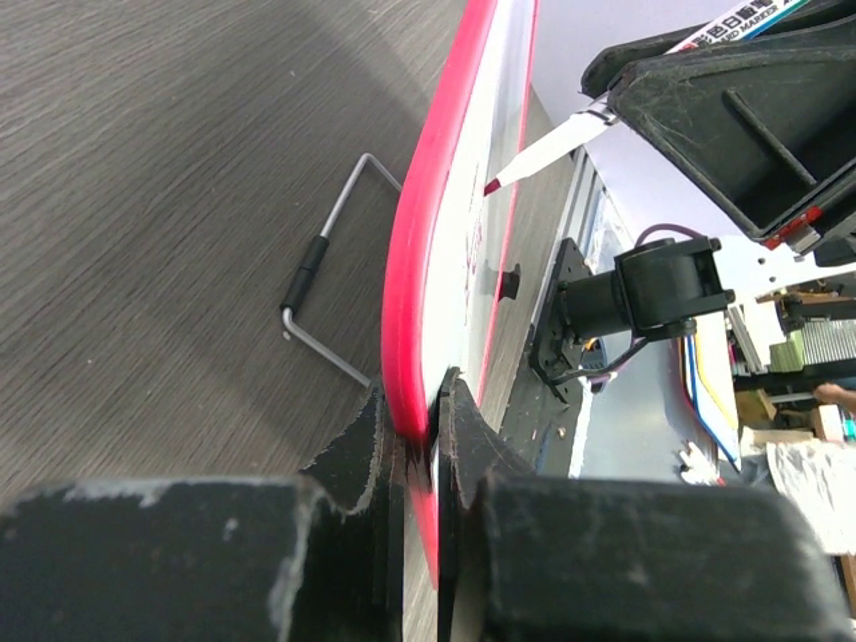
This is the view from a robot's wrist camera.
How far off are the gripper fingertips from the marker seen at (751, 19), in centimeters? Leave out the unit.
14.9
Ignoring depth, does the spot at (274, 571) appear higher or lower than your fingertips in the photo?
lower
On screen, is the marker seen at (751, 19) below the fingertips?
no
